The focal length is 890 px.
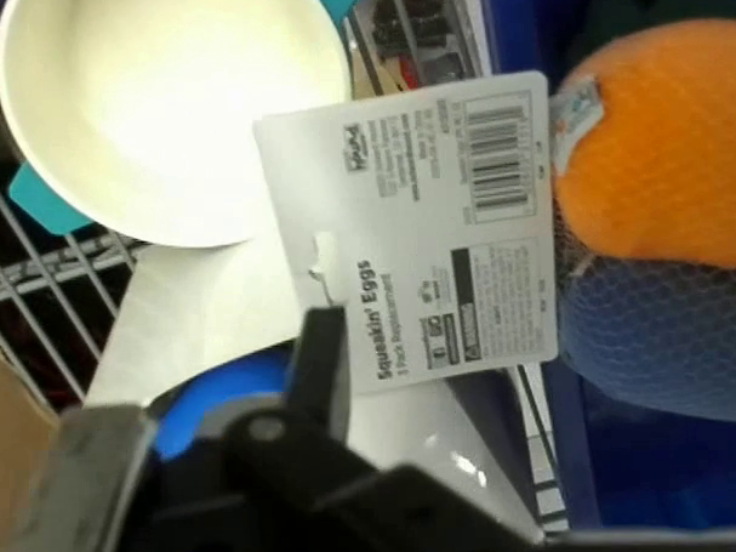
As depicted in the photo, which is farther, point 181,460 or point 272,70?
point 272,70

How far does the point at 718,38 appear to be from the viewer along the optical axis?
0.213m

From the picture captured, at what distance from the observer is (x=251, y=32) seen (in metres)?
0.297

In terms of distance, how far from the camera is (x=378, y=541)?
3.44 inches

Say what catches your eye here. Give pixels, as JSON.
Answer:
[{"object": "card", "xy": [449, 233]}, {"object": "orange ball", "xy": [717, 142]}]

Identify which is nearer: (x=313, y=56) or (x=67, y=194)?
(x=313, y=56)

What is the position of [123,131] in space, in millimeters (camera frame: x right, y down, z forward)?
(-86, -51, 322)

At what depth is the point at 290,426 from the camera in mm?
117

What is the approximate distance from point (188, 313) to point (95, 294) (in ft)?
0.425

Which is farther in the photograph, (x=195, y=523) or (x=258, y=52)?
(x=258, y=52)

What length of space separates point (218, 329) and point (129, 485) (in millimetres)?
250

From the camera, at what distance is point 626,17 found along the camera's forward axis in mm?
241

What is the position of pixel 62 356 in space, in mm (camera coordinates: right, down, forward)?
(-162, 42, 492)

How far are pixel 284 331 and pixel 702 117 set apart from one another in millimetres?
186

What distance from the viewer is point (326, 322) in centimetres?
14.8

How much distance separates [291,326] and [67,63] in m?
0.125

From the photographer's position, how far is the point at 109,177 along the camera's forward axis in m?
0.339

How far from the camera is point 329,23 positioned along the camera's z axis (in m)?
0.289
